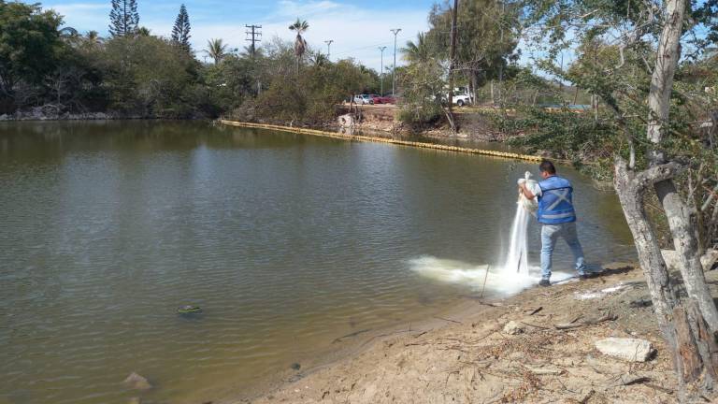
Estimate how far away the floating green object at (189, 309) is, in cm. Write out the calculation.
Endpoints: (177, 310), (200, 308)
True size ≈ 32.2 cm
Apparent size = √((200 − 177)² + (310 − 308)²) = 23 px
Focal length ≈ 600 px
Depth = focal length × true size / apparent size = 600 × 32.2 / 23 = 840.0 cm
